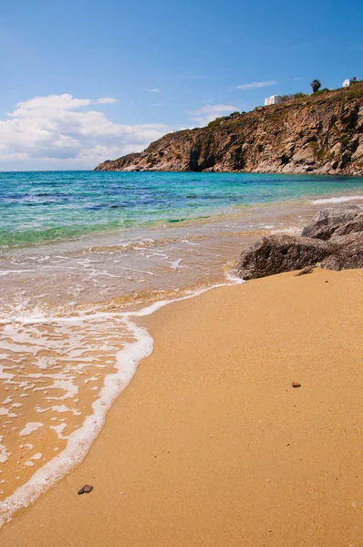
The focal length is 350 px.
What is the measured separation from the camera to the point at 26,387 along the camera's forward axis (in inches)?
130

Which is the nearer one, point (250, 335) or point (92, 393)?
point (92, 393)

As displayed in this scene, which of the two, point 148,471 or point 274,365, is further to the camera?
point 274,365

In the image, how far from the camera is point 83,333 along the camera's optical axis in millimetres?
4469

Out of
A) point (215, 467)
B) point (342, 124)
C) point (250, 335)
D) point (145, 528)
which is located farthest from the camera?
point (342, 124)

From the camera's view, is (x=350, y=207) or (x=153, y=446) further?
(x=350, y=207)

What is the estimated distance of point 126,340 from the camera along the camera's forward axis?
4.25 metres

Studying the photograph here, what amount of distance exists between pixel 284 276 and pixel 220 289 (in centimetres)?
132

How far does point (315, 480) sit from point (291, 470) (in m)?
0.14

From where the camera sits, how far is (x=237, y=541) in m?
1.81

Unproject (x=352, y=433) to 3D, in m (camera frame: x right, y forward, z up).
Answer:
(1.19, 2.46, -1.12)

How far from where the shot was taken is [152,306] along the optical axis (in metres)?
5.40

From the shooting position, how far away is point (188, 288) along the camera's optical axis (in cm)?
623

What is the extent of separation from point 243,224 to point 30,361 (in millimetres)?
10683

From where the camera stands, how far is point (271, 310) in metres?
4.79

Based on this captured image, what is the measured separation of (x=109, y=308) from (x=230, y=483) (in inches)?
140

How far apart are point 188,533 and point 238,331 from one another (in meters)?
2.54

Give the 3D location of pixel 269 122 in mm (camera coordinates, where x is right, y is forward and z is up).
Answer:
(19764, 79125, 33896)

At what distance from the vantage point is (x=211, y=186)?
3853cm

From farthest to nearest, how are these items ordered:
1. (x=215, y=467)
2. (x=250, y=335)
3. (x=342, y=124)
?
(x=342, y=124) → (x=250, y=335) → (x=215, y=467)

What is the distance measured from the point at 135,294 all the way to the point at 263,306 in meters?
2.14

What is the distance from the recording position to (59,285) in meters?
6.40

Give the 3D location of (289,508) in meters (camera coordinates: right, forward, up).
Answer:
(0.60, 1.95, -1.30)
